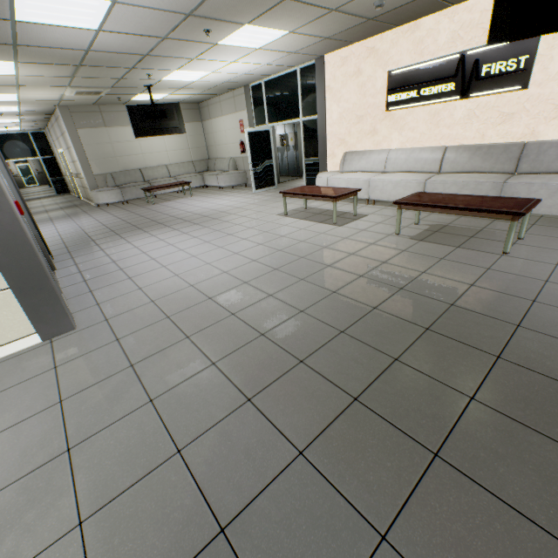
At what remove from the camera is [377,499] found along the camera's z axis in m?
1.31

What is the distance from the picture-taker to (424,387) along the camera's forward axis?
6.05 ft

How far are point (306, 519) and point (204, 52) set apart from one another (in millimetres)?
7386

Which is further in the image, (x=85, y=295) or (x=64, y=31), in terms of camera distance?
(x=64, y=31)

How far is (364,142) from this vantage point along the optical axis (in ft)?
22.7

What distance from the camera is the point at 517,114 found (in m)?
4.70

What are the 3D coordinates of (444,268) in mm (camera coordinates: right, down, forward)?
(1949, -118, 3291)

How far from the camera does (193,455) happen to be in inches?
62.7

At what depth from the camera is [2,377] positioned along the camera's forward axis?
237 centimetres

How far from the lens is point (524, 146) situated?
15.2ft

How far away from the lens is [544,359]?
6.39ft

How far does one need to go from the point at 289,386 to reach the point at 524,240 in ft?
13.0

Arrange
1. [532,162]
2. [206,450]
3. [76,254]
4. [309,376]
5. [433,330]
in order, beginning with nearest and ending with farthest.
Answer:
[206,450] → [309,376] → [433,330] → [532,162] → [76,254]

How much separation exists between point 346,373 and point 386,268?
187cm

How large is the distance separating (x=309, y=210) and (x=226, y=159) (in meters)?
6.67

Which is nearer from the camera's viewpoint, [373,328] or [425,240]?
[373,328]

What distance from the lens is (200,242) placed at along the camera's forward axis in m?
5.19

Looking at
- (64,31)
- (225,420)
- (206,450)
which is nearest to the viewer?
(206,450)

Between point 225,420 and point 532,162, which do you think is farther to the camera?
point 532,162

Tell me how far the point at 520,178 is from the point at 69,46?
25.1ft

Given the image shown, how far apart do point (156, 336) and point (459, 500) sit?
247 centimetres

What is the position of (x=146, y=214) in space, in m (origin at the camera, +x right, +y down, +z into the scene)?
(-3.92, -1.93, 8.28)

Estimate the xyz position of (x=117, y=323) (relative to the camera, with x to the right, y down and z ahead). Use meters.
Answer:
(-1.72, 0.47, 2.96)
